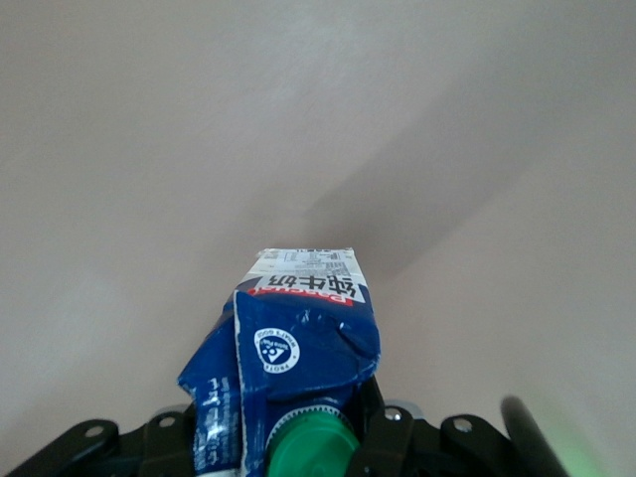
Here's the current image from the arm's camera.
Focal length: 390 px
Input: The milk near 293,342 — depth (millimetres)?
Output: 140 mm
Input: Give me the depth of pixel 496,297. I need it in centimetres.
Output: 38.2 cm
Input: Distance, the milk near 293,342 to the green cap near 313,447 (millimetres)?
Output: 35 mm
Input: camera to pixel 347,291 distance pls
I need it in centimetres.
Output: 18.6 cm
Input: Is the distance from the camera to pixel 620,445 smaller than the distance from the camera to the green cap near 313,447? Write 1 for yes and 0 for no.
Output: 0
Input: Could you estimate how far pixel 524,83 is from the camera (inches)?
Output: 13.2 in
